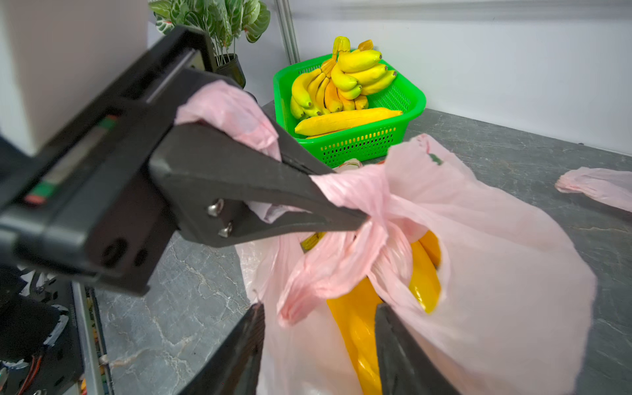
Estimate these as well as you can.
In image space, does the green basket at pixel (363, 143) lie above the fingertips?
Yep.

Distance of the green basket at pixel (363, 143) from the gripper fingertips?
0.336 m.

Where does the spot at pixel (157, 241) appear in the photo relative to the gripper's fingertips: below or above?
Above.

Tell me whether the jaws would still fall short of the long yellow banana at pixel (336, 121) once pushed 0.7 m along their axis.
Nope.

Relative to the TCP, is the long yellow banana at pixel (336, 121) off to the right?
Yep.

